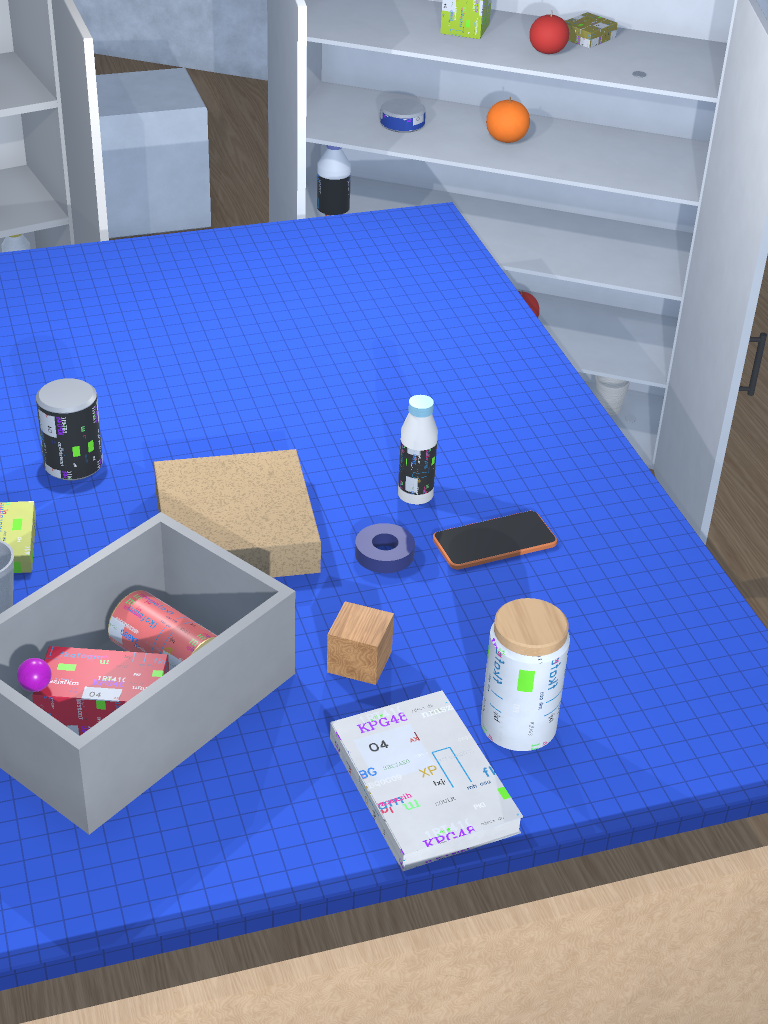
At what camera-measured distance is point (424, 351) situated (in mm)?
2234

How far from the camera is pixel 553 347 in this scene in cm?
225.5

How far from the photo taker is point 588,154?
2.883 m

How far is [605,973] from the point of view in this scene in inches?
55.85

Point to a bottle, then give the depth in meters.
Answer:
(418, 452), 1.902 meters

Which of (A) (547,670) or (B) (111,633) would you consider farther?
(B) (111,633)

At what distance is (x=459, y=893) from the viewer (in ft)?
7.435

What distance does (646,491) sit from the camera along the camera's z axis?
1.991 metres

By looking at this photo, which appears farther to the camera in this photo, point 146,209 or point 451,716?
point 146,209

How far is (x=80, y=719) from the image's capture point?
1587mm

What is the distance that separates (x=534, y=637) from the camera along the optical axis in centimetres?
154.3

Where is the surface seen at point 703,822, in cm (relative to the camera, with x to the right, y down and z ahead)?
(32.5, 31.6, 158.5)

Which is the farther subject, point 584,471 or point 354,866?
point 584,471

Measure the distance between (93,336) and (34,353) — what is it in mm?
90

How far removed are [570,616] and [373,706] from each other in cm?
27.4

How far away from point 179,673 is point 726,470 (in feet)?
6.009

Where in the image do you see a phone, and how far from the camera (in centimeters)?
[494,539], 188.9 centimeters

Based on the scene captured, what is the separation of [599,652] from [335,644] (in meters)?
0.303

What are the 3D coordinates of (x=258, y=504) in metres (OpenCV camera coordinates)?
(-0.150, -0.009, 1.861)
